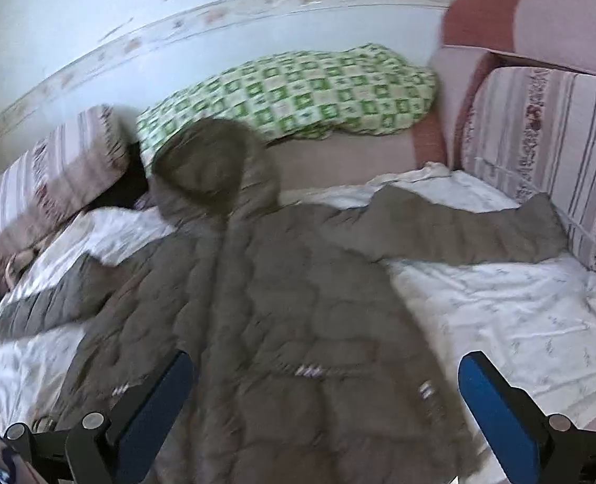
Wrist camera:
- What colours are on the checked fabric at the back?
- Green and white
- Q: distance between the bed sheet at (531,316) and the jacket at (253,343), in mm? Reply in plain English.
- I get 390 millimeters.
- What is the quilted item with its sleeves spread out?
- It is a hooded jacket or coat.
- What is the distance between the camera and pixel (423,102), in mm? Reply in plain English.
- About 745 millimeters.
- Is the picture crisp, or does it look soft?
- Rather soft and slightly blurry
